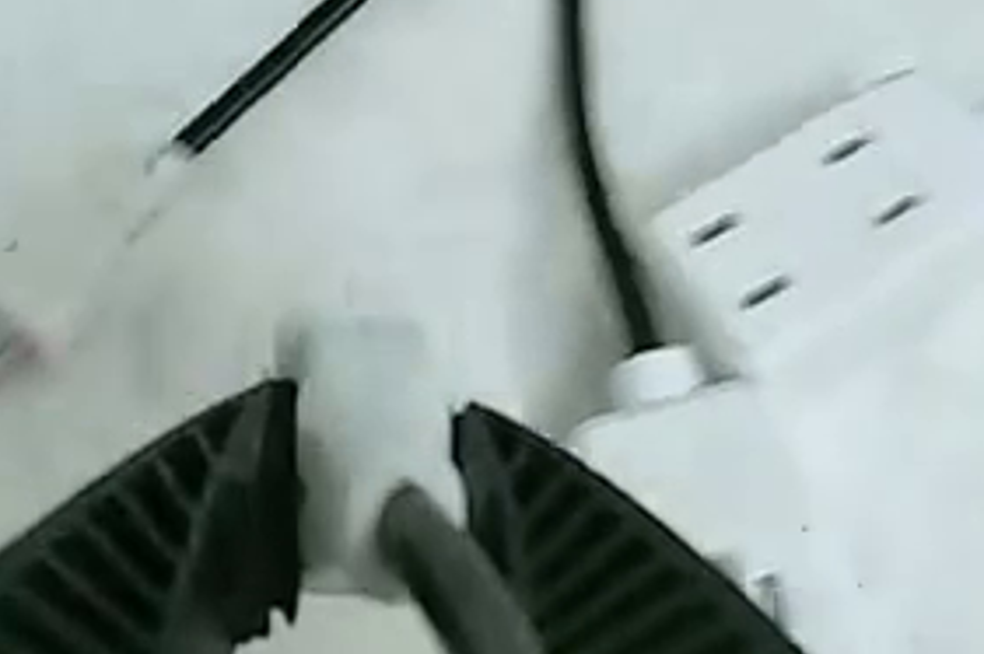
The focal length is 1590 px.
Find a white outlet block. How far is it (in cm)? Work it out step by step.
Location: (803, 250)
Opposite edges: (799, 132), (904, 305)
Apparent size = sqrt((904 - 799)^2 + (305 - 132)^2) = 202 px
True size ≈ 2.9 cm
Depth = focal length * true size / apparent size = 1590 * 2.9 / 202 = 22.8 cm
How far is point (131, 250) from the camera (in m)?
0.27
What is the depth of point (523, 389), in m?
0.24
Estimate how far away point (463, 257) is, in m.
0.25
